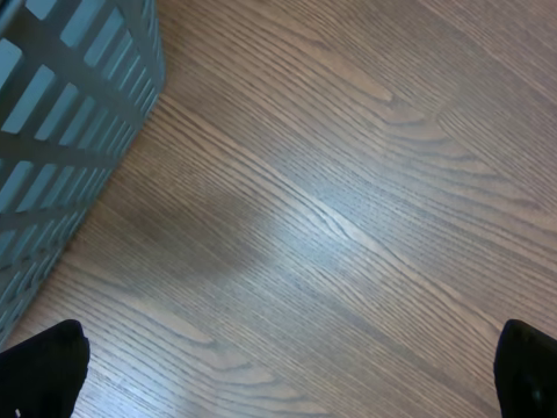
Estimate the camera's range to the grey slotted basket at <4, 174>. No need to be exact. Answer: ~5 inches
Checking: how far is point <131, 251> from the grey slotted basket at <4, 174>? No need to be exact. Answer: ~8 inches
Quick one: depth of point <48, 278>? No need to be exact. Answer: ~13 inches
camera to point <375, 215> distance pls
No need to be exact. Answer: ~14 inches
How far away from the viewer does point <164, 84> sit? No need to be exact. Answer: ~13 inches
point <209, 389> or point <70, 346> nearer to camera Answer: Point <70, 346>
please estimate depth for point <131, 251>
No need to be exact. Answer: ~13 inches
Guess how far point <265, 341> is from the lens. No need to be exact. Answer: ~14 inches
